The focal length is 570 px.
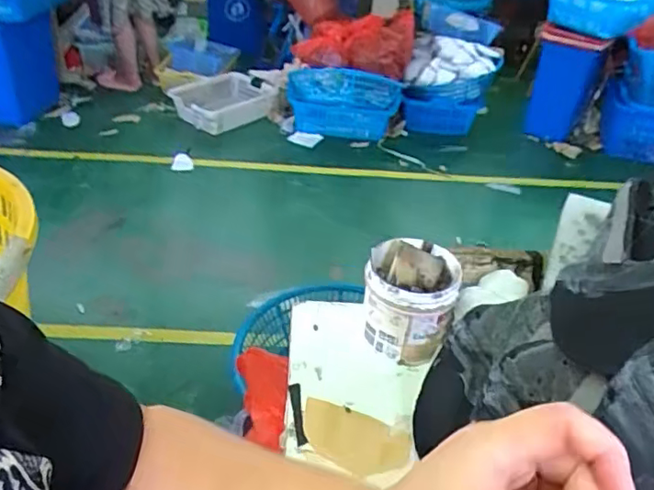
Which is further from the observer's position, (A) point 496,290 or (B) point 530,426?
(A) point 496,290

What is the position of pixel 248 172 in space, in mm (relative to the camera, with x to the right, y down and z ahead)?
(-369, -343, 2672)

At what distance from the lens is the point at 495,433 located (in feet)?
0.792

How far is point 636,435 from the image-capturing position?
33.0cm

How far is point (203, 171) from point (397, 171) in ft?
2.997

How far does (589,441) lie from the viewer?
230 mm

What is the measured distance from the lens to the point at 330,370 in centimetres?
59.3

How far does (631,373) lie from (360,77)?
102.79 inches

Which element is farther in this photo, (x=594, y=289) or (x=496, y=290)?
(x=496, y=290)

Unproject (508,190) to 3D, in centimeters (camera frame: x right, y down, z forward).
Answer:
(84.2, -25.4, 264.1)

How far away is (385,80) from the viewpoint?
2811mm

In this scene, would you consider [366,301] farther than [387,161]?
No

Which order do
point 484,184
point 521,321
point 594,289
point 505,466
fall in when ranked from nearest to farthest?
point 505,466
point 594,289
point 521,321
point 484,184

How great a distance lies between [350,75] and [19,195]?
2282mm

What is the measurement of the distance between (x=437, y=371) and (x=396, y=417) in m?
0.059

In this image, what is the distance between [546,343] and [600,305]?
5.7 centimetres

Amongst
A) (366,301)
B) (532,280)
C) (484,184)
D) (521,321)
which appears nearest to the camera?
(521,321)

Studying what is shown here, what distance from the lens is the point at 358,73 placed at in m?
2.807

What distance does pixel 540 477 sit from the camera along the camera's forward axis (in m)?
0.250

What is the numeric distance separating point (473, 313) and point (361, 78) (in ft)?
7.928

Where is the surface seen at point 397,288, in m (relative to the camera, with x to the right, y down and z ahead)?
(0.067, 0.042, 0.542)

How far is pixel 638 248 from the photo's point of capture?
0.430 m

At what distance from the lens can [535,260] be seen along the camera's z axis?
634mm
